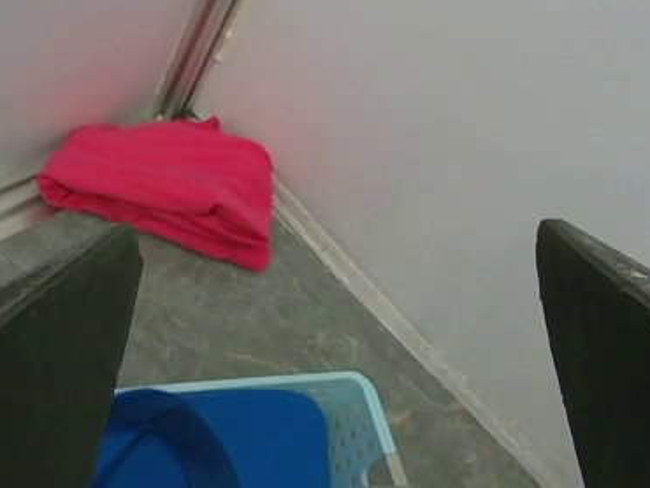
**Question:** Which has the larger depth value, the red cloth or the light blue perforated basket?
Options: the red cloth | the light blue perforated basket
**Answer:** the red cloth

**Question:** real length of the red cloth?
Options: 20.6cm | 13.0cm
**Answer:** 20.6cm

